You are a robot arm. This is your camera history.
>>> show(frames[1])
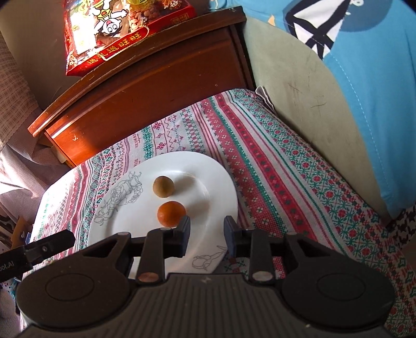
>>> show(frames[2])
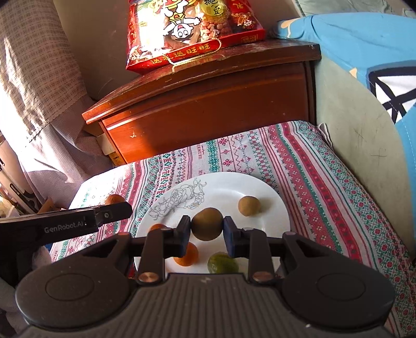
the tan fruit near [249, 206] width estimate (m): 0.028
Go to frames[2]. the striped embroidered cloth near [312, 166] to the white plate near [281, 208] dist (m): 0.099
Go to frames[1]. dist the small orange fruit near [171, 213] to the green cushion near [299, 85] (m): 0.198
